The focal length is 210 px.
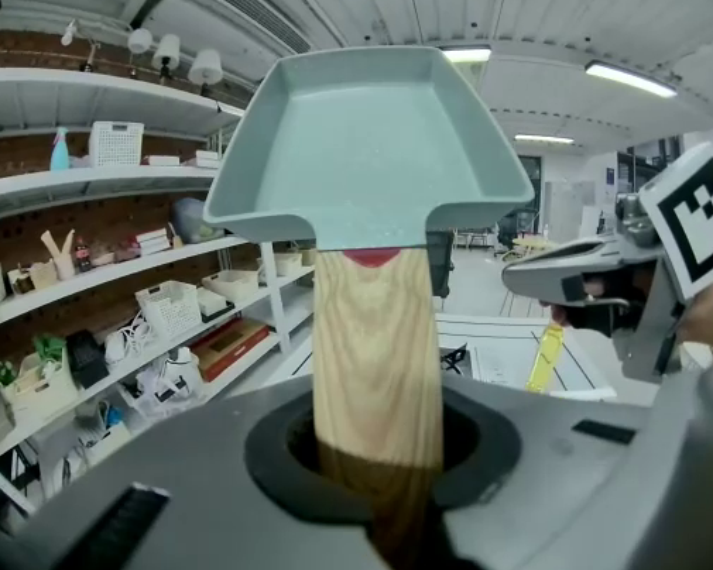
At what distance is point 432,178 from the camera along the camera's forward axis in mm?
111

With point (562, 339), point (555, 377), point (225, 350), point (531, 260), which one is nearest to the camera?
point (531, 260)

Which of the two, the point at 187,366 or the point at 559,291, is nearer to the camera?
the point at 559,291

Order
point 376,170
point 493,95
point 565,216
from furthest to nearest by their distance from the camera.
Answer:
point 565,216, point 493,95, point 376,170

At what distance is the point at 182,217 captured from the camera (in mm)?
1033

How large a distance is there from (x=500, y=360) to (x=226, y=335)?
183.9 centimetres

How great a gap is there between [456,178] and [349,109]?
100 millimetres

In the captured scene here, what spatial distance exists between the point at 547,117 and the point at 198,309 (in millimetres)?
5370

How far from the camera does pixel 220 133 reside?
109.4 centimetres

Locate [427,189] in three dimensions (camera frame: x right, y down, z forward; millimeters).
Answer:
(40, -54, 110)

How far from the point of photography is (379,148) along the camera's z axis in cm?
12.0

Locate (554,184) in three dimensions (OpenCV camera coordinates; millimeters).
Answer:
(4695, -2286, 3522)

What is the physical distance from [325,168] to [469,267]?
430.5 centimetres

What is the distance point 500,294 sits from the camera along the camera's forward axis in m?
2.626

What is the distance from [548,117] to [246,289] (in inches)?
202.85

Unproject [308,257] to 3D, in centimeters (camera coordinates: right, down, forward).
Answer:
(-47.1, -26.5, 205.0)

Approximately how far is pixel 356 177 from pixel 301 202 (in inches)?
1.44

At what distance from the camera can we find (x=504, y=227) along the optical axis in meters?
3.999

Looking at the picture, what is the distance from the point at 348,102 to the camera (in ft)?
0.439

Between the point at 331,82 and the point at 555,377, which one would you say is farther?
the point at 555,377

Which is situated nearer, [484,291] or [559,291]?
[559,291]

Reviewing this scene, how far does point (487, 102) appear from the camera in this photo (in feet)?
7.476

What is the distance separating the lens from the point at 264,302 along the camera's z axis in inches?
89.31
